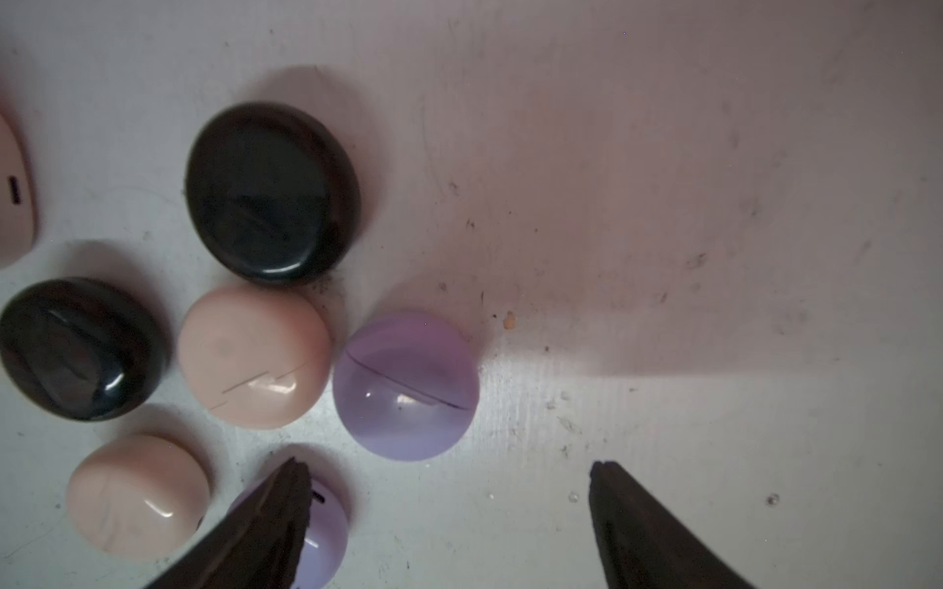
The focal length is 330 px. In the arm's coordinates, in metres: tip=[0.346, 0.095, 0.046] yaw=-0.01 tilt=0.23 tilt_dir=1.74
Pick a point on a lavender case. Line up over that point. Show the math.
Lavender case: pixel (405, 384)
Going straight down, the gripper lands at: (461, 450)
Error right in the picture ≈ -0.017 m
Error up in the picture ≈ 0.022 m
Picture right, in the arm's axes = (cos(yaw), sin(yaw)) = (cos(-0.01), sin(-0.01)) = (1.000, -0.010)
Picture up, in the arm's axes = (-sin(yaw), cos(yaw)) = (0.010, 1.000)
Move = error right × picture right + error up × picture up = -0.017 × (1.000, -0.010) + 0.022 × (0.010, 1.000) = (-0.017, 0.022) m
Target = tip + move = (0.346, 0.095) + (-0.017, 0.022) = (0.329, 0.117) m
Length of the move = √((-0.017)² + 0.022²) = 0.028 m
Lined up to begin with (within 0.02 m)? 0.028 ≥ 0.02, so no
